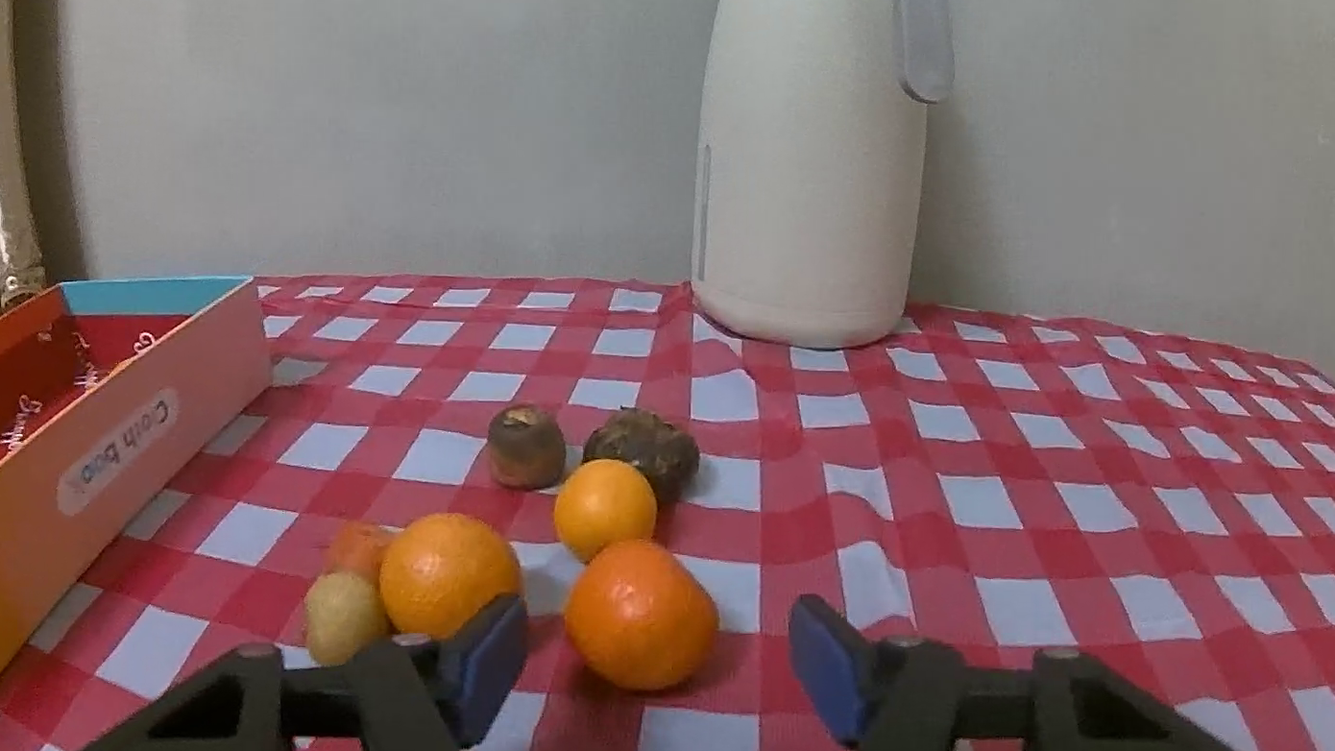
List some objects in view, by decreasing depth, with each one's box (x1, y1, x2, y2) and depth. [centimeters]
- round brown chestnut: [487, 404, 567, 489]; 25.2 cm
- round brown chestnut: [583, 408, 700, 505]; 24.5 cm
- orange fruit: [553, 459, 658, 563]; 21.2 cm
- orange fruit: [323, 521, 394, 581]; 19.3 cm
- orange fruit: [378, 513, 522, 639]; 17.1 cm
- orange fruit: [564, 541, 718, 691]; 16.7 cm

